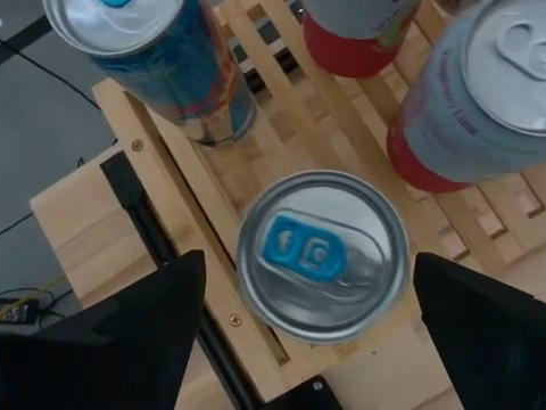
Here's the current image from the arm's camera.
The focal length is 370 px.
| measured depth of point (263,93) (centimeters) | 27 |
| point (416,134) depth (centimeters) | 17 |
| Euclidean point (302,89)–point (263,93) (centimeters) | 3 |
